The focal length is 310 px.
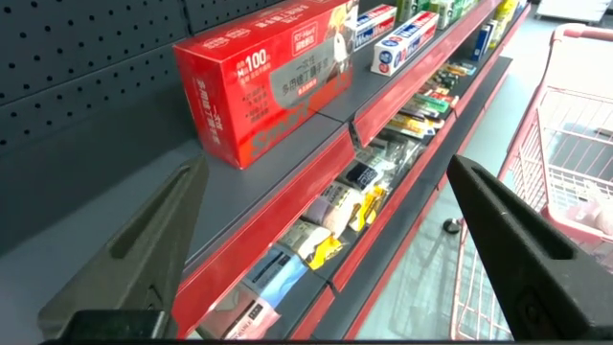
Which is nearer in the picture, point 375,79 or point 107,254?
point 107,254

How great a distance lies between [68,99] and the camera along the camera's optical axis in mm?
427

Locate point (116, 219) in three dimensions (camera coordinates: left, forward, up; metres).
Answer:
(0.186, 0.312, -0.041)

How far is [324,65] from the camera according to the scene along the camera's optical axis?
39.8cm

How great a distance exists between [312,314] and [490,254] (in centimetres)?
63.6

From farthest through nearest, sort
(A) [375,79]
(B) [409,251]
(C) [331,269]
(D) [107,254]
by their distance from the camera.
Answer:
(B) [409,251] → (C) [331,269] → (A) [375,79] → (D) [107,254]

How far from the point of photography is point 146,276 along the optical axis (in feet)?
0.259

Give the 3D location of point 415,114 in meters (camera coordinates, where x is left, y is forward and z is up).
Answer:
(-0.387, 1.109, 0.223)

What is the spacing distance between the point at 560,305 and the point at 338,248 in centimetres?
70.9

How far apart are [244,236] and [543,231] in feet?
0.815

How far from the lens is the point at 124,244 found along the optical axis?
0.278 ft

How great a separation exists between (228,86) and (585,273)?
267 millimetres

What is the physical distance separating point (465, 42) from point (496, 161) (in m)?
0.667

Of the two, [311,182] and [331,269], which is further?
[331,269]

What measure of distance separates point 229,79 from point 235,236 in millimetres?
142

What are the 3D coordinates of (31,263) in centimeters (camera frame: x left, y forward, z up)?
(24.5, 28.3, -7.6)

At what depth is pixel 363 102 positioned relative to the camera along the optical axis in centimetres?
45.2

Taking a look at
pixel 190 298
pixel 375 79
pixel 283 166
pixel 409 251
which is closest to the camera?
pixel 190 298

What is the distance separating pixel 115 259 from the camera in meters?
0.079

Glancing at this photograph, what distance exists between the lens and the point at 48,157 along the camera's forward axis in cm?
38.5

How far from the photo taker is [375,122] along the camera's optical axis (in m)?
0.456

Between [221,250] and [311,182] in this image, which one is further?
[311,182]

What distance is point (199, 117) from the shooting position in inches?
13.08
